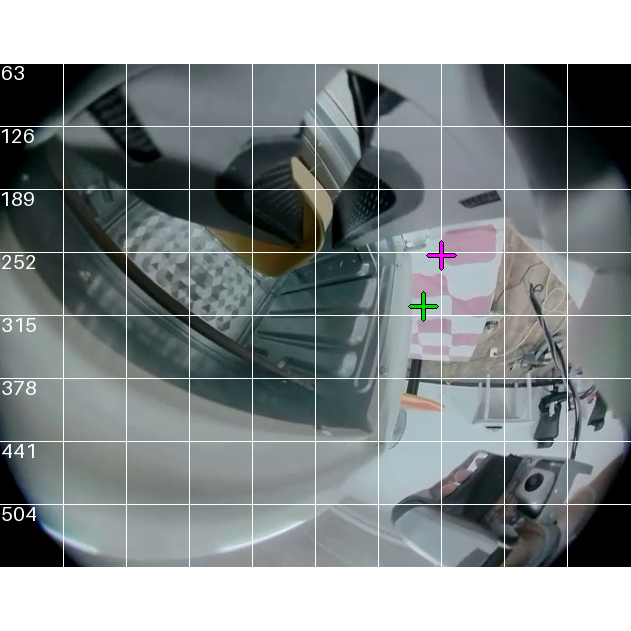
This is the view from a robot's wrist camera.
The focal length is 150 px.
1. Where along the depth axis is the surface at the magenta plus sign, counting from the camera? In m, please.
0.178 meters.
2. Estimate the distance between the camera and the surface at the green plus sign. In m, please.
Its depth is about 0.274 meters.
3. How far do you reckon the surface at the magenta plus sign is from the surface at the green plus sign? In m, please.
Roughly 0.124 meters in a straight line.
